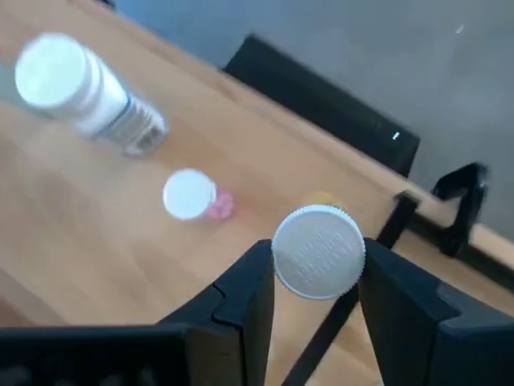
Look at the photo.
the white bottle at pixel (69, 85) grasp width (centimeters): 3.7
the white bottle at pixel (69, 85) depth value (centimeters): 17.3
